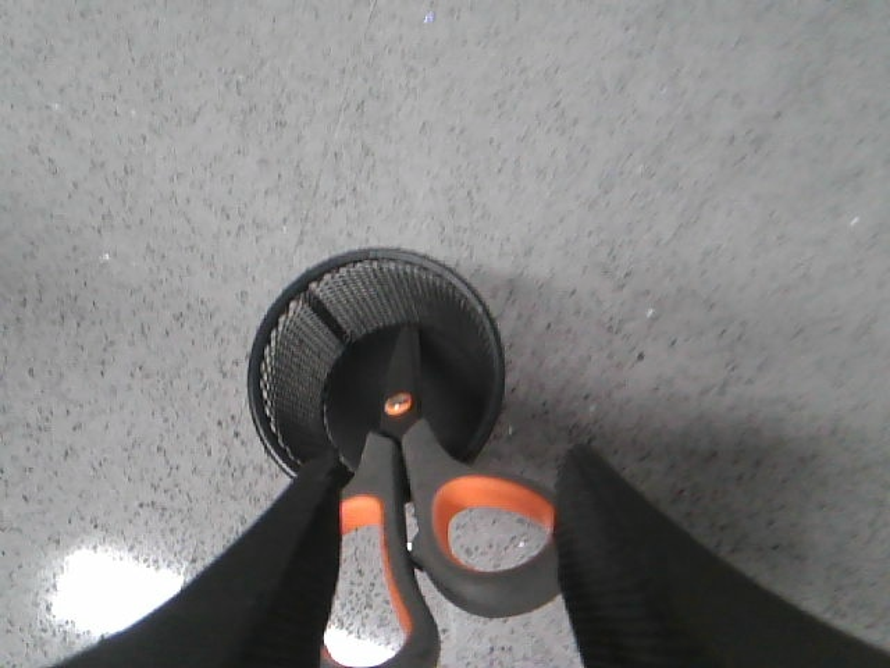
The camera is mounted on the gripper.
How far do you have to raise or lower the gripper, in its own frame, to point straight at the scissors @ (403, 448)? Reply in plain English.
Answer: For the arm to point straight at the scissors @ (403, 448), its up/down shift in the gripper's own frame is 1.1 inches down.
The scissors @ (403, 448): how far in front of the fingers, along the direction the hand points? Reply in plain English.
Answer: The approach-axis offset between the TCP and the scissors @ (403, 448) is 2.6 inches.
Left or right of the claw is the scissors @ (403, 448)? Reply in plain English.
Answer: To center on the scissors @ (403, 448), the arm must translate left.
